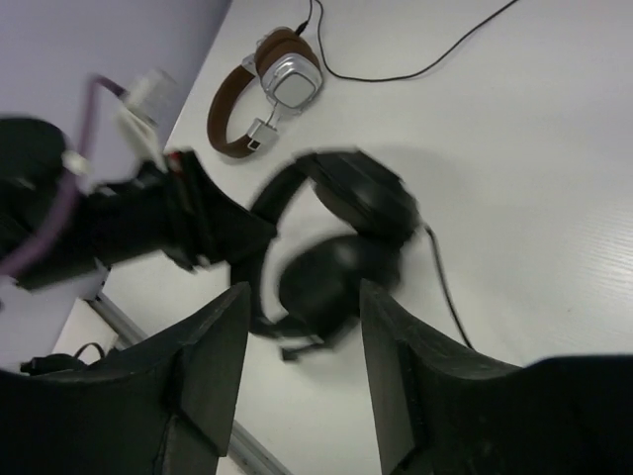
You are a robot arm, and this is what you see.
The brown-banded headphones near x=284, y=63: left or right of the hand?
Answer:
left
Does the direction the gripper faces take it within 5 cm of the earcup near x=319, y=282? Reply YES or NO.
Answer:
NO
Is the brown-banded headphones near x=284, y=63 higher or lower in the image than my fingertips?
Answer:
higher
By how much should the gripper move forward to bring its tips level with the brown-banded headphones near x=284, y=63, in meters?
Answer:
about 0.381 m
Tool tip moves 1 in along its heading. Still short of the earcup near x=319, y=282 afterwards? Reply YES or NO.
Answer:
YES
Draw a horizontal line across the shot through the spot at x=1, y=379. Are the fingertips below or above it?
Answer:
above
